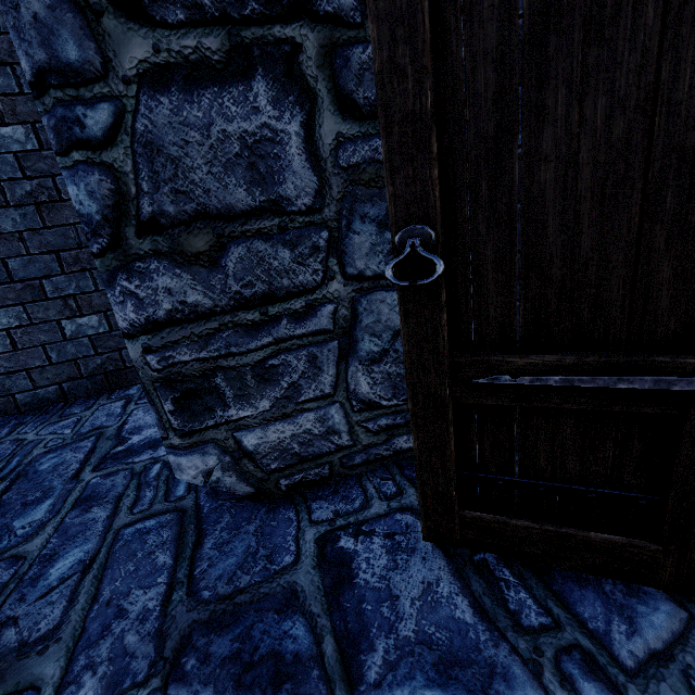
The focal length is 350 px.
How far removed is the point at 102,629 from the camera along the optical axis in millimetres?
1154

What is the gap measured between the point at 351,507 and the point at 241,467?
50 centimetres

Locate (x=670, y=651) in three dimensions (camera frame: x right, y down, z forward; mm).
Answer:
(820, 771, 882)

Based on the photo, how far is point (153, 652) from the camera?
106 centimetres

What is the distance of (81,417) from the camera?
2848 mm

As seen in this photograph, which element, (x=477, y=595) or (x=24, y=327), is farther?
(x=24, y=327)

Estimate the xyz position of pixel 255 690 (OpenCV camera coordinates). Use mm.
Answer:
(-247, 922, 935)

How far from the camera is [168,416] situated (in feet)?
4.46

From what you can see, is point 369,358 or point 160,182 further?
point 369,358

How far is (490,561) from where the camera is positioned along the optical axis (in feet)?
3.85

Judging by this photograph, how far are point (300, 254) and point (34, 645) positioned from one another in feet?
5.21

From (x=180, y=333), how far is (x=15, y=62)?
3.05 meters

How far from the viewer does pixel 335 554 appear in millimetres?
1291

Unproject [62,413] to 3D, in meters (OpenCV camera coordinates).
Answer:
(-2.46, 0.57, 3.00)

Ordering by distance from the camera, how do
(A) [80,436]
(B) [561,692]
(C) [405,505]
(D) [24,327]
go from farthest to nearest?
(D) [24,327] > (A) [80,436] > (C) [405,505] > (B) [561,692]

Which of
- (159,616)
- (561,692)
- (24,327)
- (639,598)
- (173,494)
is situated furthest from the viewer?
(24,327)

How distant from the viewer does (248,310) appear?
4.33ft

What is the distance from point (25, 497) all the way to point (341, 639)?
77.6 inches

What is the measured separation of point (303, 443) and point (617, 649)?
116 centimetres

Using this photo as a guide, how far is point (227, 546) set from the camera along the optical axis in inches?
55.0

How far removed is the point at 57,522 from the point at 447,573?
1.82m

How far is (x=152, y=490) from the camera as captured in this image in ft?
5.94

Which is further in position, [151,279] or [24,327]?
[24,327]
